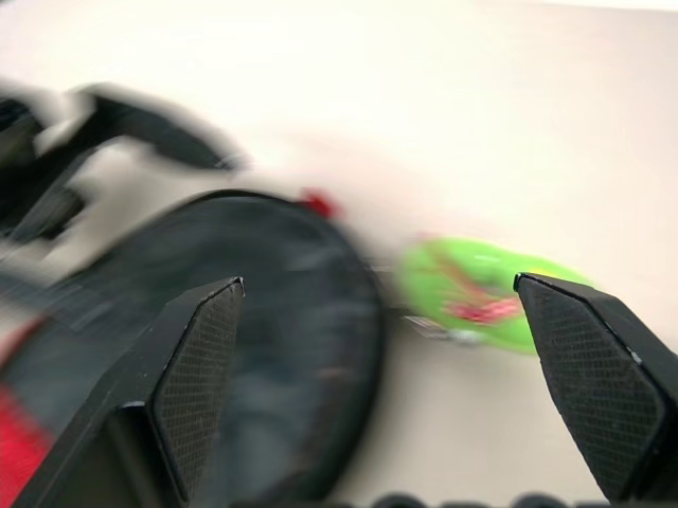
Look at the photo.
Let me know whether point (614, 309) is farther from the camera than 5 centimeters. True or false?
true
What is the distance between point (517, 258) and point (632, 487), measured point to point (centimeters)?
The real-world distance between point (517, 258) and point (632, 487) is approximately 13.1 centimeters.
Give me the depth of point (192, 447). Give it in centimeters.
The distance from the camera to point (192, 447) is 7.0 centimeters.
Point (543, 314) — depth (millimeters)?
Along the camera's viewing axis, point (543, 314) is 93 millimeters out.
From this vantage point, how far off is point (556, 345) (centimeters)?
Point (556, 345) has a depth from the camera of 8.6 centimeters.
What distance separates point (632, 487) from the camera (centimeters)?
Point (632, 487) appears at a camera distance of 6.5 centimeters.
